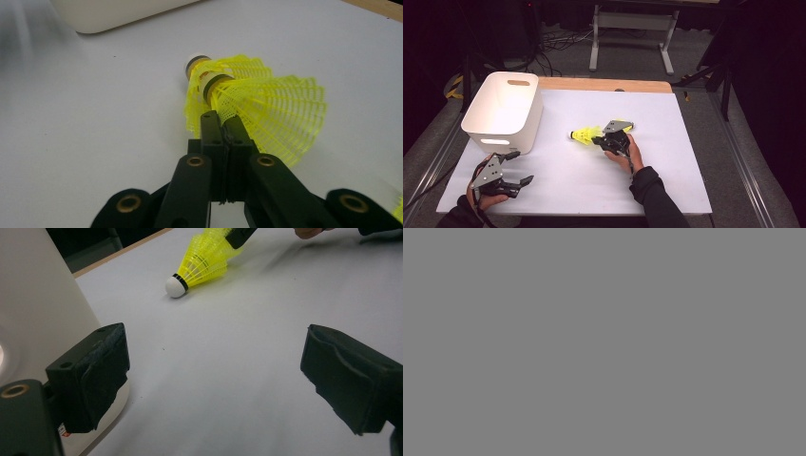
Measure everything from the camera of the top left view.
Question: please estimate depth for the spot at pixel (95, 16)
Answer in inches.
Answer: Looks like 9 in.

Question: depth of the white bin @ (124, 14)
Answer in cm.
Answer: Estimated at 24 cm.

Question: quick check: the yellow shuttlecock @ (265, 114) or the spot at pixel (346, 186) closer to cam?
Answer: I'd say the spot at pixel (346, 186).

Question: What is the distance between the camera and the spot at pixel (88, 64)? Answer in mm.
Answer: About 215 mm.

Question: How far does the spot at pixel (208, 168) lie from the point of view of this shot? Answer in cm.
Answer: Maybe 7 cm.

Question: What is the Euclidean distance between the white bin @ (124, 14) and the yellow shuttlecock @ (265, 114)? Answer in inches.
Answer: About 8 in.

